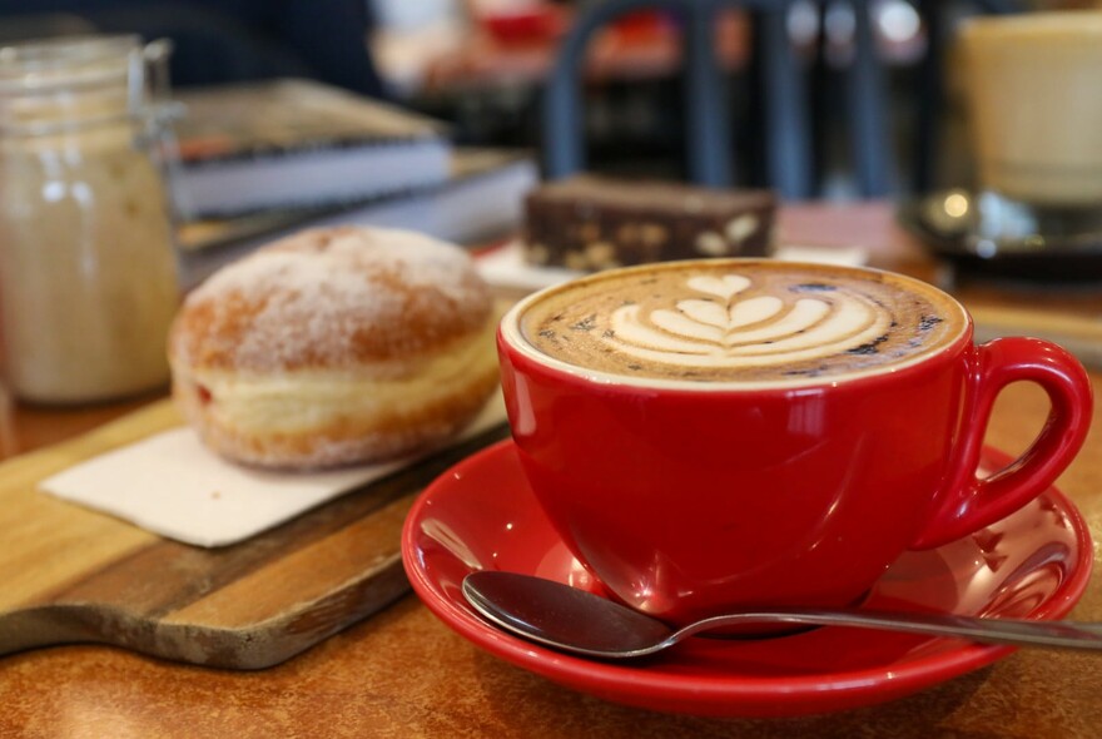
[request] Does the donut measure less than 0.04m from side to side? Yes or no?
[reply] no
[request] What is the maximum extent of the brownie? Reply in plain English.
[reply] 0.102m.
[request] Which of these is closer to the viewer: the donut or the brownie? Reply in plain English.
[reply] That's the donut.
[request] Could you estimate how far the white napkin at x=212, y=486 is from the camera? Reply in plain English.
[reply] Somewhere near 0.445m.
